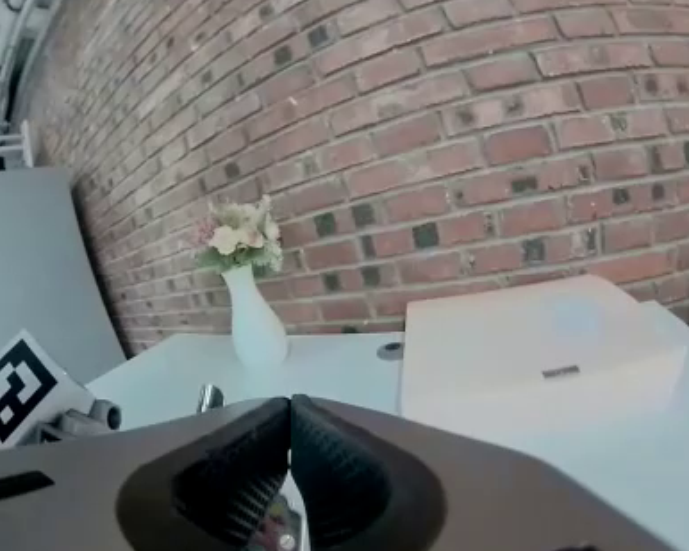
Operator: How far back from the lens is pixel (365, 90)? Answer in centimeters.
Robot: 43.0cm
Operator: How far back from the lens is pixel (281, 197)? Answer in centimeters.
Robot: 54.3cm
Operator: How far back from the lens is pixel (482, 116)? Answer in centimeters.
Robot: 39.5cm
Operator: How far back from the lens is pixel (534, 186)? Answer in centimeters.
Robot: 40.7cm
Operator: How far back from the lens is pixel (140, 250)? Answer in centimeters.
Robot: 76.0cm
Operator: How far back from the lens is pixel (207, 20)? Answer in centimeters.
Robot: 44.1cm
